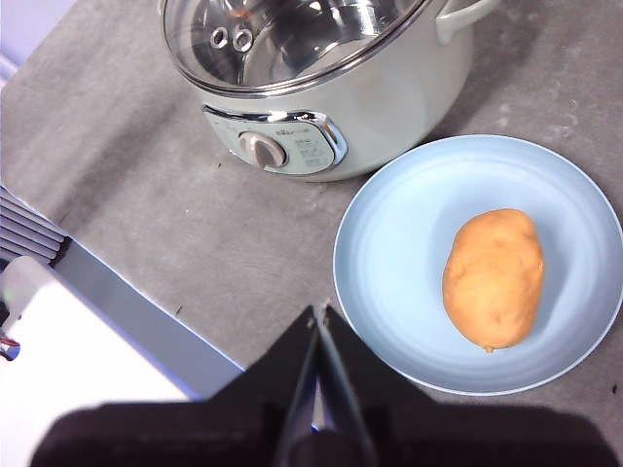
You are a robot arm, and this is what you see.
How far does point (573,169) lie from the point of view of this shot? 32.0 centimeters.
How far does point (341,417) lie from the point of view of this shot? 9.2 centimeters.
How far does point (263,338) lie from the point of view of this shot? 37.6 centimeters.
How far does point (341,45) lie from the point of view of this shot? 45.9 centimeters.
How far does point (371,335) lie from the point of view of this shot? 33.6 centimeters.
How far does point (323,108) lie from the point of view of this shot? 30.6 centimeters.
